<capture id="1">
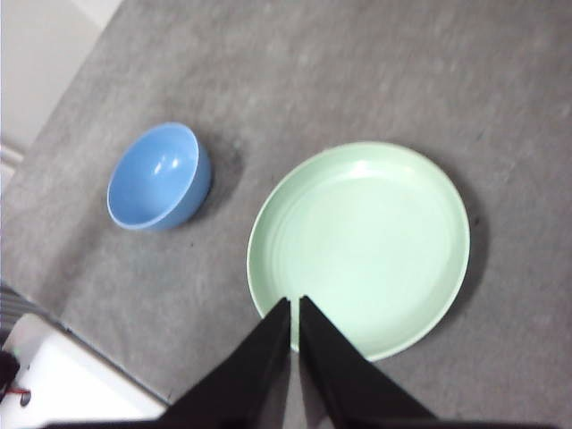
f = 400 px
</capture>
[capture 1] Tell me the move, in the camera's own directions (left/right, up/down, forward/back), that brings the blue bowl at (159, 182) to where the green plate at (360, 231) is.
right by 234 mm, down by 57 mm and back by 150 mm
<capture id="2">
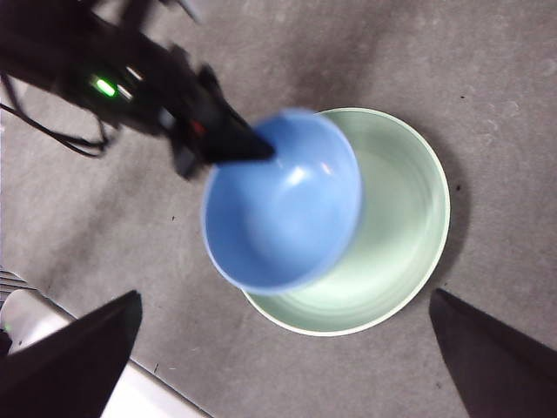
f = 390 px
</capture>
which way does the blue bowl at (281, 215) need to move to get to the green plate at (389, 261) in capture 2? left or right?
right
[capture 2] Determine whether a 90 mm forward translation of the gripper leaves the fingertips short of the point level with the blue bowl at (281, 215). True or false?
true
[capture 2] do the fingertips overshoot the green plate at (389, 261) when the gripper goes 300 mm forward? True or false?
true
